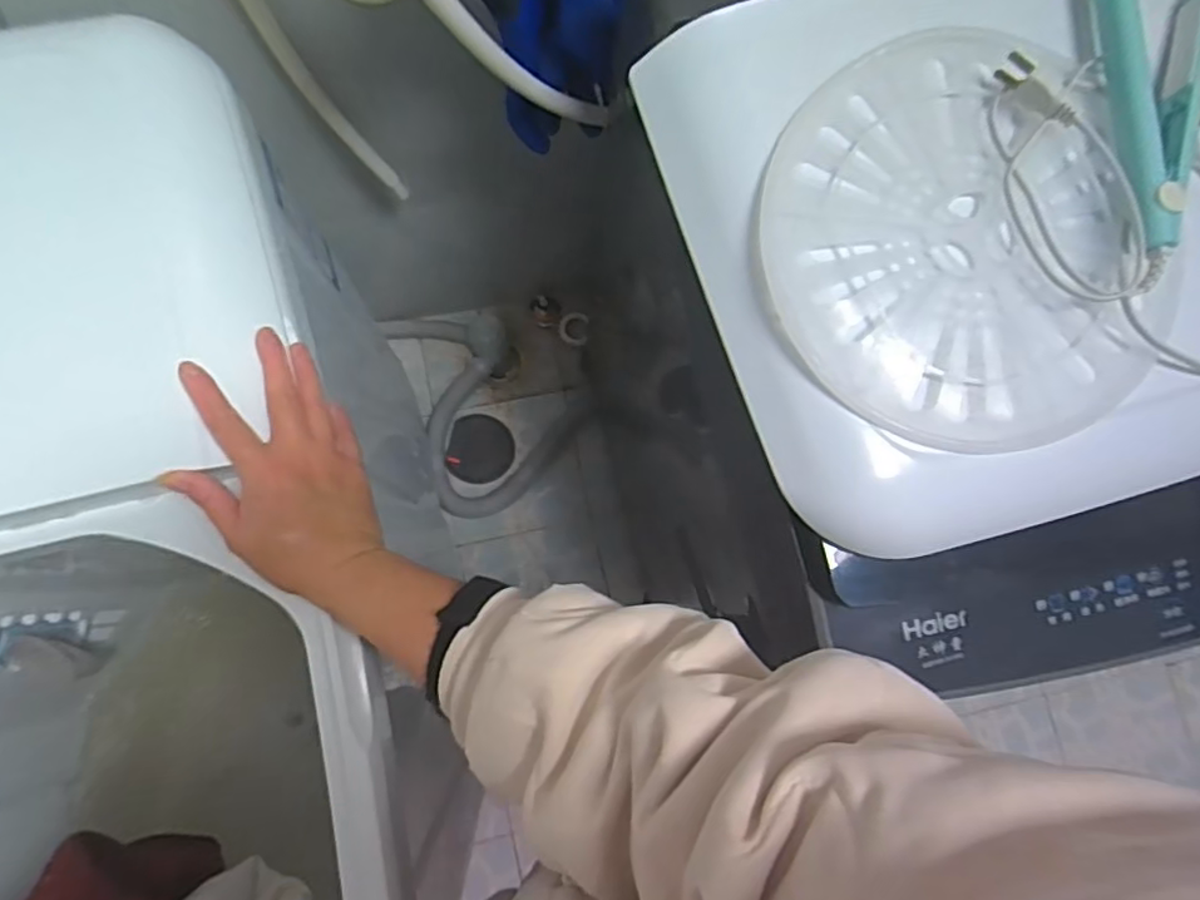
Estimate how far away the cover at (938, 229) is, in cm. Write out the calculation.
Edge pixels: (951, 26), (951, 453)
Real size ~ 22.8 cm
Size in pixels = 453 - 26 = 427 px
Focal length ~ 720 px
Distance = focal length * real size / size in pixels = 720 * 22.8 / 427 = 38.4 cm
